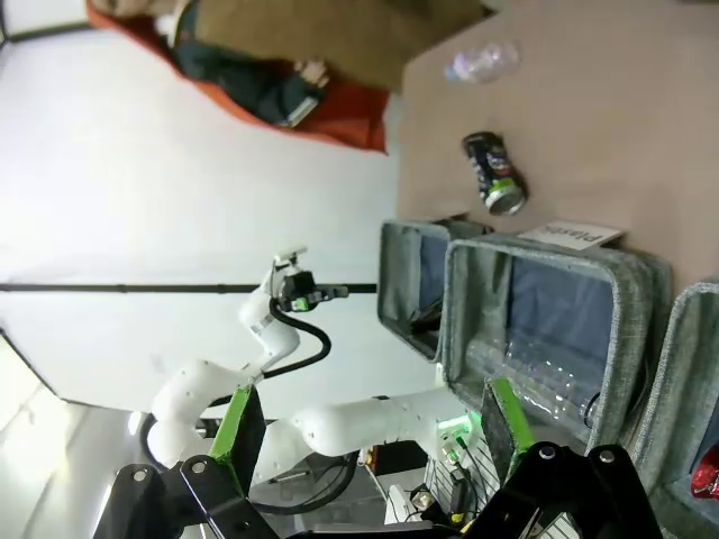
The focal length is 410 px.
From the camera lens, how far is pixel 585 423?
374mm

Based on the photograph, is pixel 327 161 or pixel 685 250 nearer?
pixel 685 250

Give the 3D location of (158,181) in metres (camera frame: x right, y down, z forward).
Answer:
(-0.598, -0.285, 1.094)

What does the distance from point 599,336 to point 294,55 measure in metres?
0.984

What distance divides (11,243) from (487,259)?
1.440 metres

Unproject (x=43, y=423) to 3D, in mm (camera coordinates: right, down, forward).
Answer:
(-2005, 928, 1913)

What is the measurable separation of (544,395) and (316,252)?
945 millimetres

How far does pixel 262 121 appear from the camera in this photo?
42.47 inches

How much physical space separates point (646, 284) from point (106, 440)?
11.219 feet

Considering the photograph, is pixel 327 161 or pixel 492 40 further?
pixel 327 161

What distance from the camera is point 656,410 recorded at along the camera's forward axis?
0.853 ft

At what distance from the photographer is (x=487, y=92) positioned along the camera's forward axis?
1.973 ft

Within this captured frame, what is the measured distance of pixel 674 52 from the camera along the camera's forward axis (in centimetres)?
27.3

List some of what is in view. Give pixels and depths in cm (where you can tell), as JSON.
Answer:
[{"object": "dark can", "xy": [494, 171], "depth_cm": 53.7}, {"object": "red can", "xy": [708, 478]}]

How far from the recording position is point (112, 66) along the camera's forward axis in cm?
92.6

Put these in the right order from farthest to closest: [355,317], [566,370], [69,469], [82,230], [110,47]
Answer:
[69,469] → [355,317] → [82,230] → [110,47] → [566,370]

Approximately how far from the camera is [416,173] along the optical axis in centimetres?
87.9

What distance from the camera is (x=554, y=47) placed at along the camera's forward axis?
439 mm
